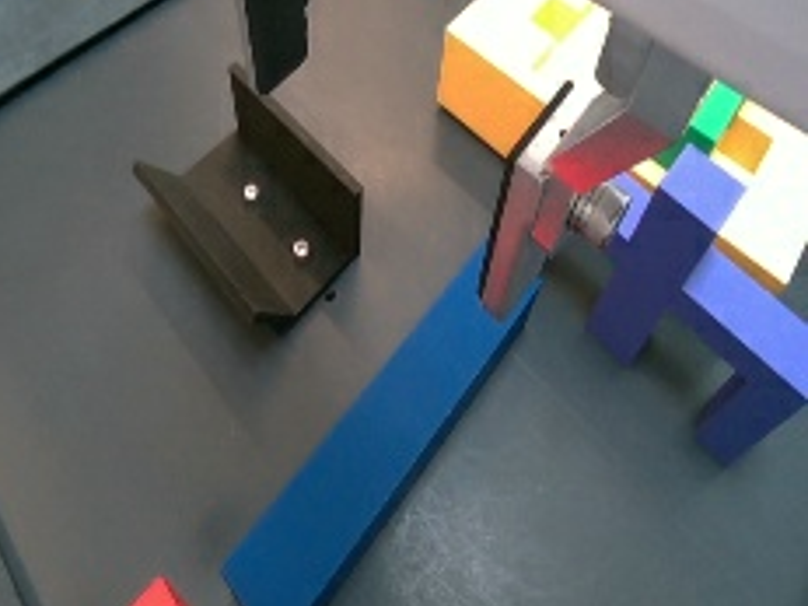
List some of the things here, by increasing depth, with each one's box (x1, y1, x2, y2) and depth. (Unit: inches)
1. purple block: [588, 147, 745, 364], 9.8 in
2. yellow block: [714, 102, 808, 294], 11.8 in
3. green block: [654, 81, 745, 168], 11.9 in
4. black metal bracket: [133, 67, 364, 326], 14.2 in

